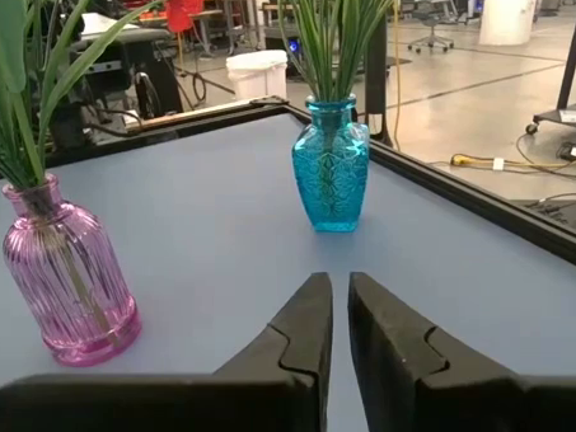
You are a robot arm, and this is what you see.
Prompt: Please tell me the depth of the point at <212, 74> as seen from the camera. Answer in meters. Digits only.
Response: 4.636

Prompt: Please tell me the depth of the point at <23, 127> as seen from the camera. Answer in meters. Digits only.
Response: 0.226

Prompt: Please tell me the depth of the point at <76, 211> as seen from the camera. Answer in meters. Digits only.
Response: 0.275

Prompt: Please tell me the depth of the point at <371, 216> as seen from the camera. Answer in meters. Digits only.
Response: 0.430

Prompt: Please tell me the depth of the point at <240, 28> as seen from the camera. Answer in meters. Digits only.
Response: 5.102

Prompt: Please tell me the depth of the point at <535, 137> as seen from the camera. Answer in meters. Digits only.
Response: 2.867

